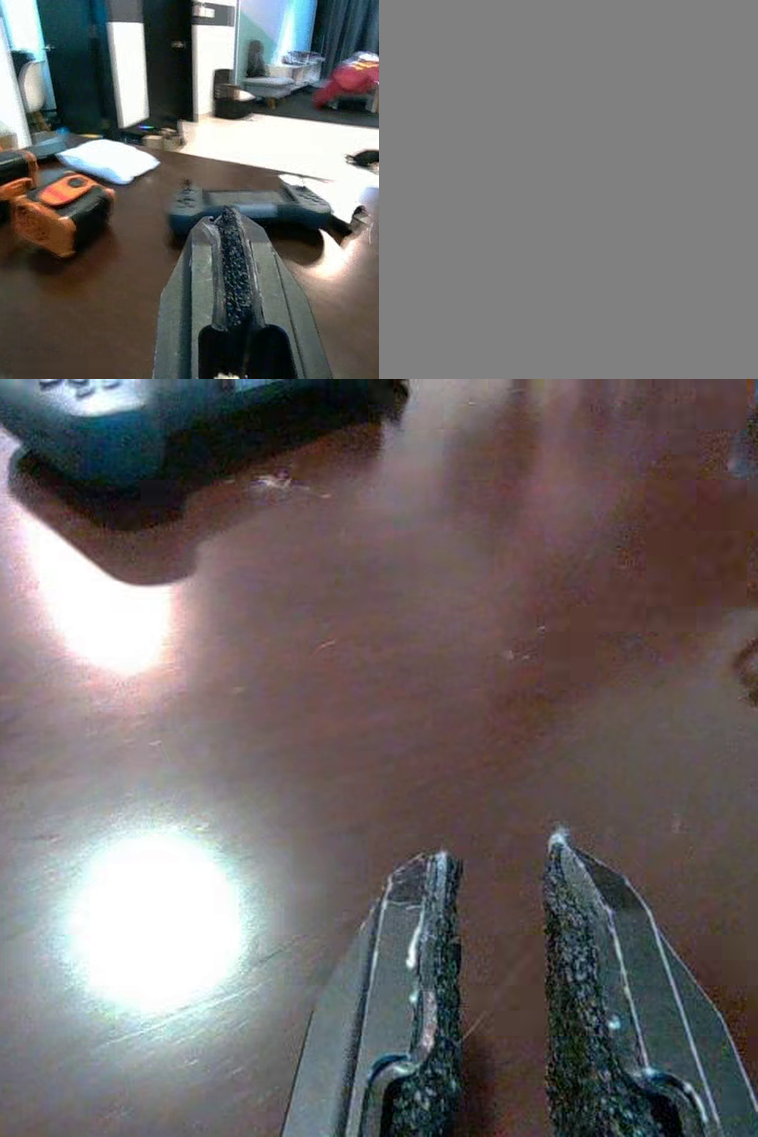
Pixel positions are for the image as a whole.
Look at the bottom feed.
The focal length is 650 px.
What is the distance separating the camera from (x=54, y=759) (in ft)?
0.572

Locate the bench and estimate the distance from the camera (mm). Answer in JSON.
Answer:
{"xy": [363, 695], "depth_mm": 202}

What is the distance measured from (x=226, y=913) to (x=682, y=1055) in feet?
0.350

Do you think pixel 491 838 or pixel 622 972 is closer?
pixel 622 972

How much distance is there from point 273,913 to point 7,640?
13.0 cm

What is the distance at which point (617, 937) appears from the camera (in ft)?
0.264

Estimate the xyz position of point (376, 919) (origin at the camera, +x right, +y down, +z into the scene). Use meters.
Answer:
(0.000, 0.022, 0.087)

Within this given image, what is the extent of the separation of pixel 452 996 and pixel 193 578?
0.644 ft

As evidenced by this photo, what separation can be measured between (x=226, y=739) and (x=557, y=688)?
107 millimetres

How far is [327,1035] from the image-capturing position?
7.2 cm

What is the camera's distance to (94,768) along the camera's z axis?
0.567ft

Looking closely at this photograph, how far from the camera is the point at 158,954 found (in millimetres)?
141

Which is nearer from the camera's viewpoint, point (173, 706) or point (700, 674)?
point (173, 706)

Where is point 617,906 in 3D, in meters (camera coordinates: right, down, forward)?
(0.032, 0.020, 0.085)

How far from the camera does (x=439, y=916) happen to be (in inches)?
3.43

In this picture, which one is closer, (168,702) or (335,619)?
(168,702)

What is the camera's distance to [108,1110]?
0.394ft

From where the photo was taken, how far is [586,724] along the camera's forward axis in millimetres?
202
